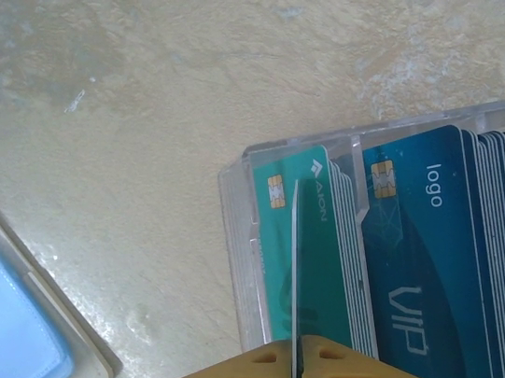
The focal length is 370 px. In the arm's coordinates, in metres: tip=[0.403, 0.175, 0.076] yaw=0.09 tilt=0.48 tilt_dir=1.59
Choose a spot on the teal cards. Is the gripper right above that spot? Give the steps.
Teal cards: at (325, 280)
Going straight down, the gripper lands at: (297, 330)
Error right in the picture ≈ 0.008 m
Error up in the picture ≈ 0.016 m
Picture right, in the arm's axes = (cos(yaw), sin(yaw)) = (cos(0.09), sin(0.09)) = (0.996, 0.090)
Picture up, in the arm's axes = (-sin(yaw), cos(yaw)) = (-0.090, 0.996)
Move = error right * picture right + error up * picture up = 0.008 * (0.996, 0.090) + 0.016 * (-0.090, 0.996) = (0.007, 0.017) m
New position = tip + move = (0.403, 0.175) + (0.007, 0.017) = (0.410, 0.192) m
Distance to move = sqrt(0.007^2 + 0.017^2) = 0.018 m
Lined up (within 0.02 m)? 0.018 < 0.02, so yes
